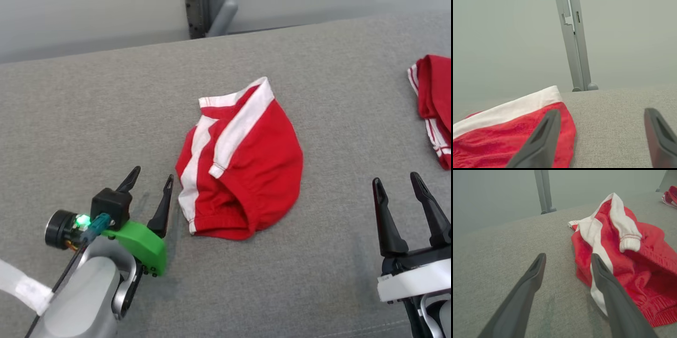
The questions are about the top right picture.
Tell me how far into the scene pixel (475, 150) sits, measured from the camera. Measure in metres. Digits only.
Answer: 0.245
Quick one: pixel (613, 53) nearer the lens than the shorts near (487, 155)?
Answer: No.
Camera-to-pixel (632, 61) range (metres)? Digits only.
Answer: 0.741
Distance of pixel (656, 120) from the lens (metres)? Digits only.
Answer: 0.092
I want to know how far pixel (640, 61) is from the camera. Measure in metres. Digits only.
Answer: 0.736
Would pixel (581, 19) be more than 1 meter from the camera in this shot?
Answer: No.
